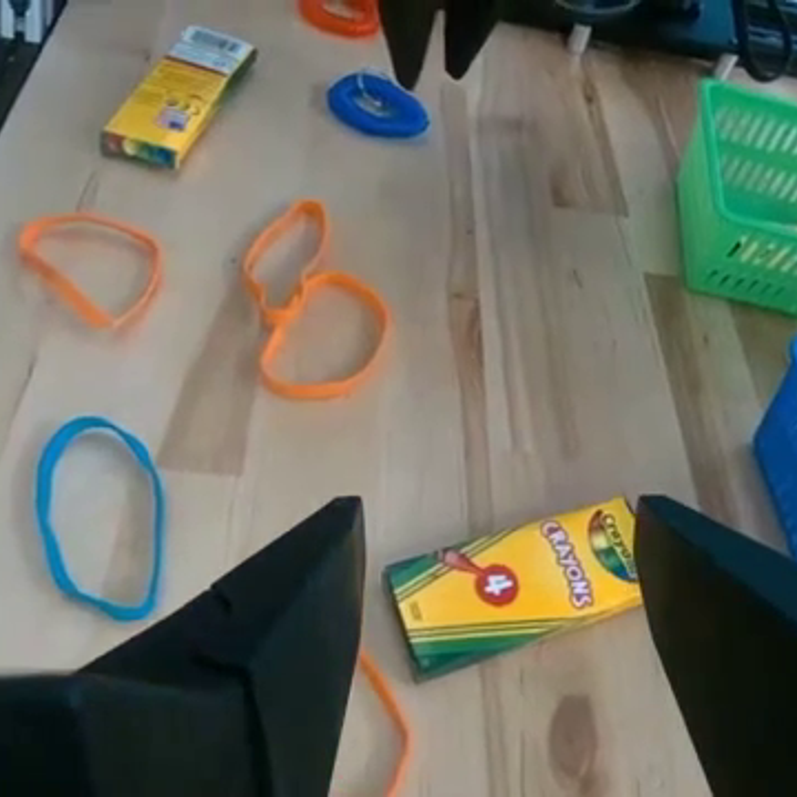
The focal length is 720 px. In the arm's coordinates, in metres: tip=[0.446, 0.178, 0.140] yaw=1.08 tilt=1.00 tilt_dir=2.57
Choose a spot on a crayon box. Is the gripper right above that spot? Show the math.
Crayon box: at (516, 583)
Going straight down, the gripper lands at: (416, 729)
Error right in the picture ≈ 0.032 m
Error up in the picture ≈ 0.046 m
Picture right, in the arm's axes = (cos(yaw), sin(yaw)) = (cos(1.08), sin(1.08)) = (0.471, 0.882)
Picture up, in the arm's axes = (-sin(yaw), cos(yaw)) = (-0.882, 0.471)
Move = error right · picture right + error up · picture up = 0.032 · (0.471, 0.882) + 0.046 · (-0.882, 0.471) = (-0.025, 0.050) m
Goal = tip + move = (0.446, 0.178) + (-0.025, 0.050) = (0.421, 0.228) m
Distance to move = √((-0.025)² + 0.050²) = 0.056 m
Lined up (within 0.02 m)? 0.056 ≥ 0.02, so no
